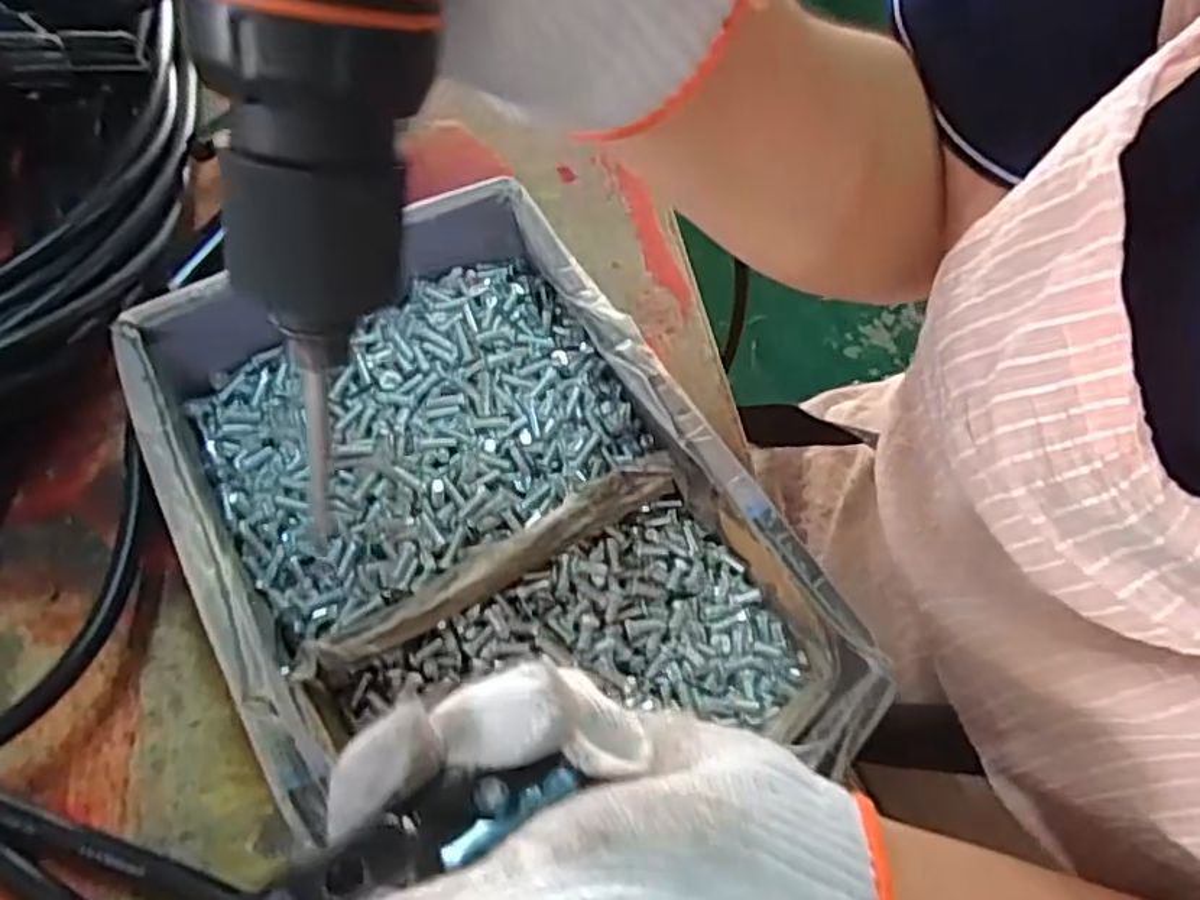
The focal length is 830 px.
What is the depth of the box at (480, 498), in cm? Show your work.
Opposite edges: (115, 326), (889, 701)
Physical size: about 31.5 cm
Size in pixels = sqrt((889 - 115)^2 + (701 - 326)^2) = 860 px
Distance = focal length * physical size / size in pixels = 830 * 31.5 / 860 = 30.4 cm
